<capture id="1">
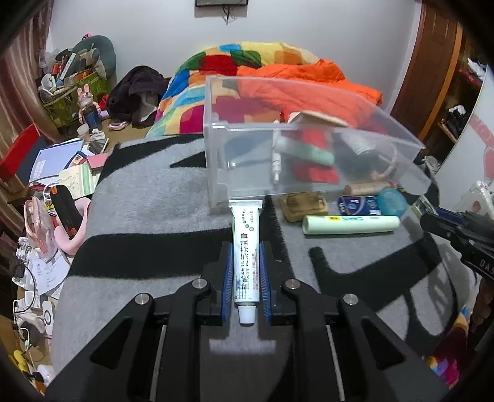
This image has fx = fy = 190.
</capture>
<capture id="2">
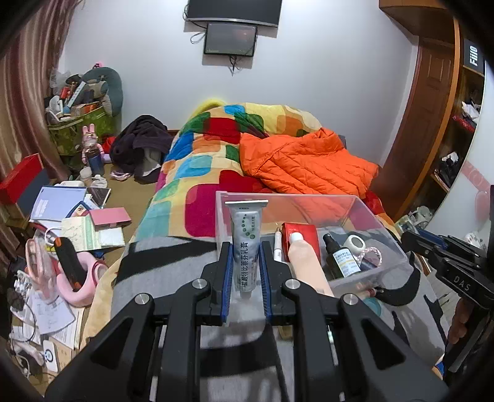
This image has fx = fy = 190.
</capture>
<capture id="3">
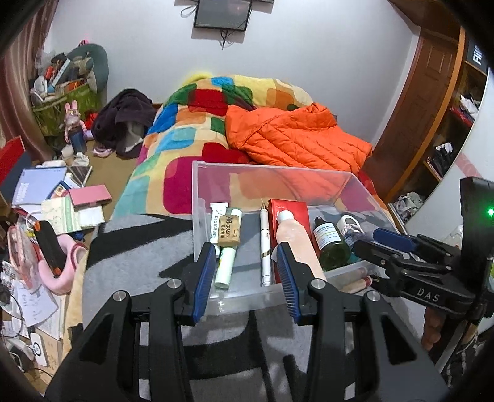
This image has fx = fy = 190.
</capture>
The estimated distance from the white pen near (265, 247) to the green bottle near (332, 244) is 7.9 centimetres.
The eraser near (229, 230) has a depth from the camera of 21.0 centimetres.
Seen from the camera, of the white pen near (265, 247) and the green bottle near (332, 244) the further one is the white pen.
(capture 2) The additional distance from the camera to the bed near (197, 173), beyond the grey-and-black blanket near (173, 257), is 33.2 centimetres.
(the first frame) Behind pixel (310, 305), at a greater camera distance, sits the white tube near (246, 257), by 4.9 centimetres.
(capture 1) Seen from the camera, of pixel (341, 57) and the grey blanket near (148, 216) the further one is pixel (341, 57).
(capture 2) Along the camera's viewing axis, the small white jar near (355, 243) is 28.5 centimetres out.
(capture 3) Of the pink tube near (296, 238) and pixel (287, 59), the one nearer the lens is the pink tube near (296, 238).
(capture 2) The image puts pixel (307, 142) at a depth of 61.9 centimetres.
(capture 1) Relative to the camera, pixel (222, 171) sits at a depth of 13.8 centimetres.
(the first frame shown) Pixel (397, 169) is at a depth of 17.8 centimetres.
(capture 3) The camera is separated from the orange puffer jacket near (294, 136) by 52.8 centimetres.
